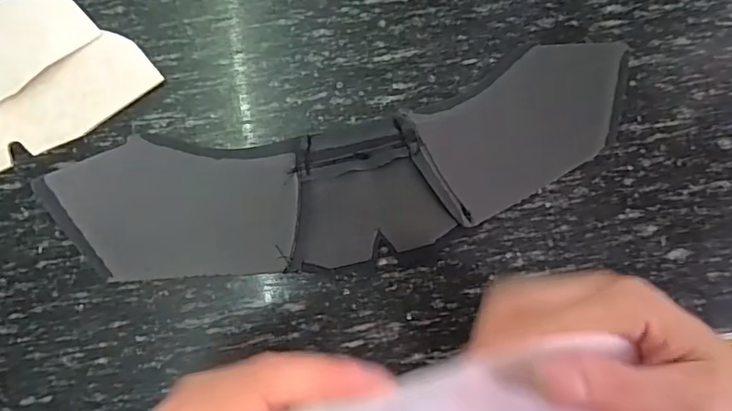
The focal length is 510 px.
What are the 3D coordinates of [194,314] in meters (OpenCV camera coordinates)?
(-0.094, 0.059, 0.280)

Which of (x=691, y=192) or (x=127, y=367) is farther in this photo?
(x=691, y=192)

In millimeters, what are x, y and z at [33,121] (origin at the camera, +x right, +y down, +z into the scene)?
(-184, -47, 273)

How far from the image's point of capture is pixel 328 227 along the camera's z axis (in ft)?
0.927

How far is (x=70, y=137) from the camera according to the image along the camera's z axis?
275 mm

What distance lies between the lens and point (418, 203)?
0.926ft

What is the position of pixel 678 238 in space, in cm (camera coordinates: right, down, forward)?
(18.0, 1.8, 30.5)

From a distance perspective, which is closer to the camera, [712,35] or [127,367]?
[127,367]

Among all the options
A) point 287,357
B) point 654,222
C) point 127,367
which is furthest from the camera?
point 654,222

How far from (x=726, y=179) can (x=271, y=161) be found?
26.5cm

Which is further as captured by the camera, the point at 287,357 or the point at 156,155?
the point at 156,155

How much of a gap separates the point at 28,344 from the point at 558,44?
34.3 centimetres

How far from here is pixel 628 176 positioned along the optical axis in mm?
303

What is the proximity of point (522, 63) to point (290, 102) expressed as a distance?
0.453 feet

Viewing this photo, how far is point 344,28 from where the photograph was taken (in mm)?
294

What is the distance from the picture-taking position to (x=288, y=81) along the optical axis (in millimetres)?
290

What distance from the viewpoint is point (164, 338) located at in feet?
0.912

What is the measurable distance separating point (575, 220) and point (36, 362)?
30.8 centimetres

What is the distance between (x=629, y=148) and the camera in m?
0.304

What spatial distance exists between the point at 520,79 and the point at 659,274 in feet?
0.450

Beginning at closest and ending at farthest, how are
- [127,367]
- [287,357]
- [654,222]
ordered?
[287,357], [127,367], [654,222]

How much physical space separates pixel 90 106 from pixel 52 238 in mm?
75

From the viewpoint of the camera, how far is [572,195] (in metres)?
0.300
